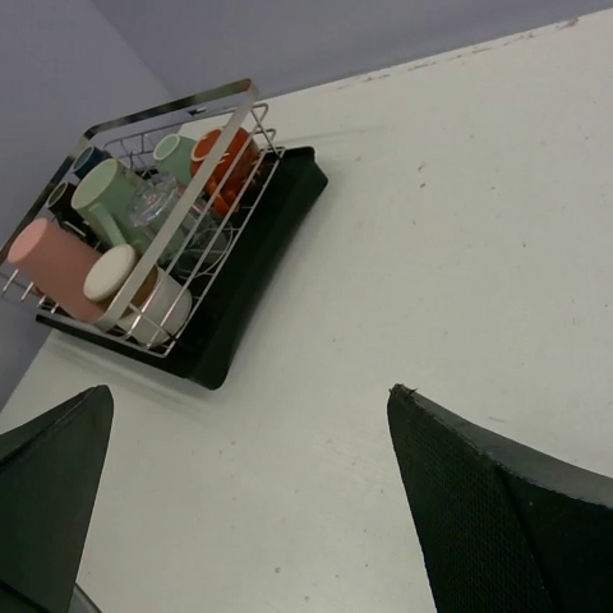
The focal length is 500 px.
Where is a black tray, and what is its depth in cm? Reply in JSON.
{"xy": [201, 356], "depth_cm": 49.1}
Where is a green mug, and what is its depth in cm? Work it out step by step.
Location: (105, 194)
Edges: (98, 234), (142, 179)
Apparent size = √((142 - 98)² + (234 - 179)²) = 70 px
Actual size ≈ 7.9 cm
Depth = focal length · actual size / apparent size = 500 · 7.9 / 70 = 56.4 cm
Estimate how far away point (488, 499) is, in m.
0.083
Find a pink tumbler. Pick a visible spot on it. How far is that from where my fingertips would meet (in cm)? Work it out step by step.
Where the fingertips would meet: pixel (248, 375), depth ≈ 14.9 cm
Pink tumbler: pixel (45, 252), depth ≈ 51.7 cm
Ahead = object depth - fingertip depth = 51.7 - 14.9 = 36.8 cm
Right of the fingertips ≈ -21.3 cm
Down from the fingertips ≈ -8.2 cm
Total distance = √(ahead² + right² + down²) = √(36.8² + (-21.3)² + (-8.2)²) = 43.3 cm
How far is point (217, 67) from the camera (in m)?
0.849
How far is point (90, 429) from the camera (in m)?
0.125
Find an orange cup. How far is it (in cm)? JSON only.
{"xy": [238, 173], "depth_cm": 53.8}
